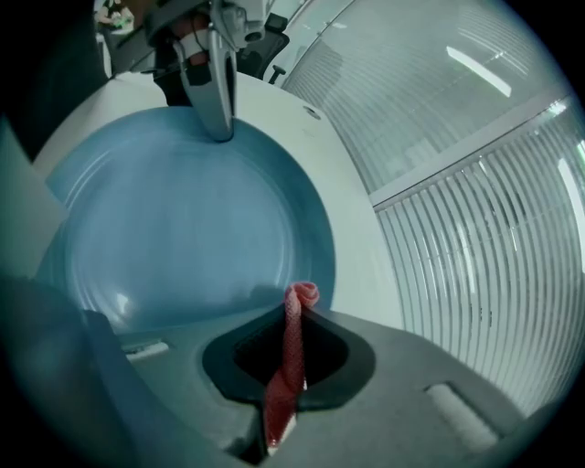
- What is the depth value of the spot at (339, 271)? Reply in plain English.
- The spot at (339, 271) appears at a camera distance of 17.6 cm.
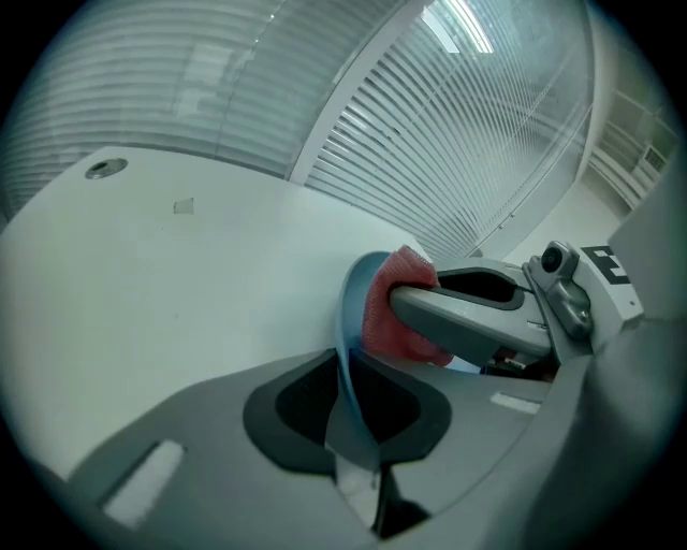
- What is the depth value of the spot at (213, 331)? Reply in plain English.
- The spot at (213, 331) appears at a camera distance of 8.4 cm.
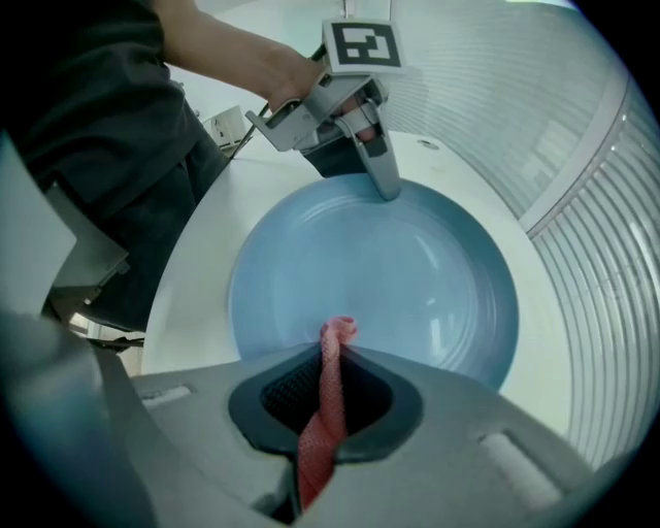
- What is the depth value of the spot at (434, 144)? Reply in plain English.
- The spot at (434, 144) appears at a camera distance of 34.3 cm.
